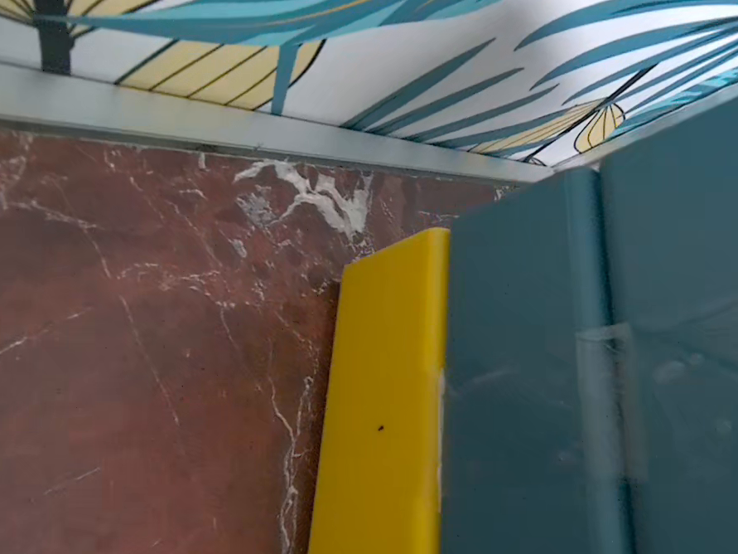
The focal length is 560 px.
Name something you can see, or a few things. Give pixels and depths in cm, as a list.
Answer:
- drawer (703,483): 14.2 cm

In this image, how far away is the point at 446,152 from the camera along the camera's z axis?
18.36 inches

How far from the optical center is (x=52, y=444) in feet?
0.669

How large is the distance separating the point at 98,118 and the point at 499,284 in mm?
181

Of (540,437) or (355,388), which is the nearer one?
(540,437)

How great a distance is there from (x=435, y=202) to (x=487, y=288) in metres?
0.188

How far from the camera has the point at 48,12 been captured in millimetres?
228

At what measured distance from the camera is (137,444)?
0.222 m

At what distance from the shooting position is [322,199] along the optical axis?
0.322m

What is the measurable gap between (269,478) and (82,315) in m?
0.097

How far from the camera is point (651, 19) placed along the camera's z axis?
0.348 metres

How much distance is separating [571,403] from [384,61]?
21.8 cm

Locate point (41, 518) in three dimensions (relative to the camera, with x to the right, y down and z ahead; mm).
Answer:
(-101, 72, 197)

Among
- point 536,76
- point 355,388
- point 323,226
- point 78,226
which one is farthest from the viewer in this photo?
point 536,76

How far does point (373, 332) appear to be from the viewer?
0.265 meters

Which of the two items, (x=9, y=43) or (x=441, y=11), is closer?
(x=9, y=43)

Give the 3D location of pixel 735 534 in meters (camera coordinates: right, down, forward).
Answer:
(0.097, 0.064, 0.132)

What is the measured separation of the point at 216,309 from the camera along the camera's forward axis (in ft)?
0.851
